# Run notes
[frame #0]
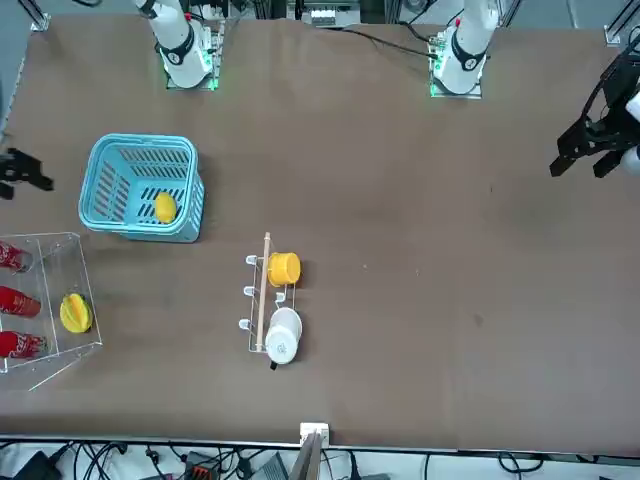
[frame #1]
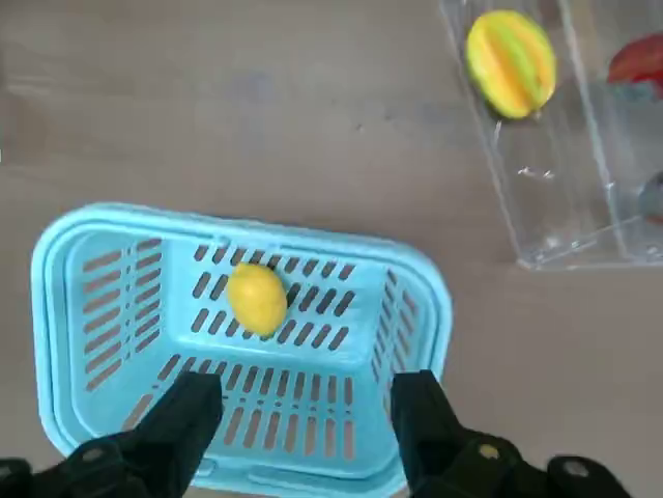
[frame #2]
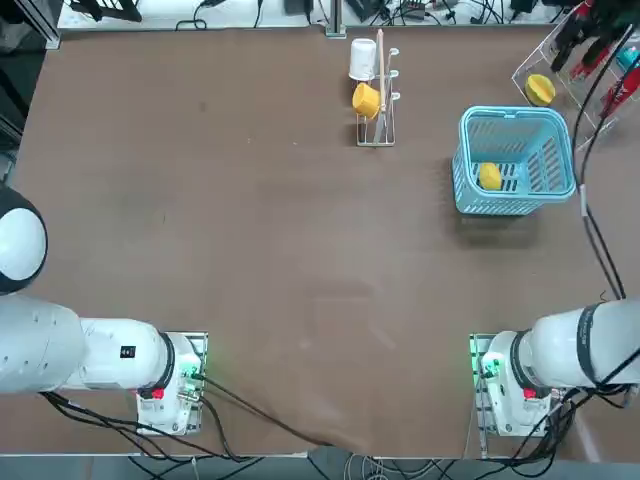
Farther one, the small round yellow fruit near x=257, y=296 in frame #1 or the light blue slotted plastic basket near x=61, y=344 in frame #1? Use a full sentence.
Of the small round yellow fruit near x=257, y=296 in frame #1 and the light blue slotted plastic basket near x=61, y=344 in frame #1, the camera is farther from the small round yellow fruit.
